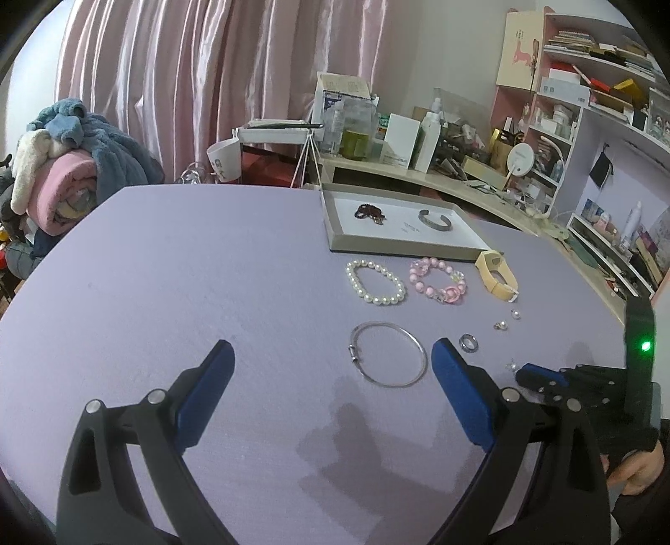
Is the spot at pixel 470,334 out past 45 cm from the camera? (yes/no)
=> no
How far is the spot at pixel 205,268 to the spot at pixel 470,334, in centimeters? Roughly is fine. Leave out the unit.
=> 30
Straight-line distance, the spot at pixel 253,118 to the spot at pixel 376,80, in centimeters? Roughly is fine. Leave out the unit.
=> 54
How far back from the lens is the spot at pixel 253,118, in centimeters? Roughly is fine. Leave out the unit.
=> 90
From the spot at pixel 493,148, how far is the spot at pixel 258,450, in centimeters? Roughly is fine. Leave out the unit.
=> 143
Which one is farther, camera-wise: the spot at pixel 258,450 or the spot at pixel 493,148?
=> spot at pixel 493,148
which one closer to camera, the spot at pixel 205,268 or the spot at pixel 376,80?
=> spot at pixel 205,268
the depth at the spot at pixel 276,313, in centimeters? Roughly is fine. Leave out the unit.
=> 23
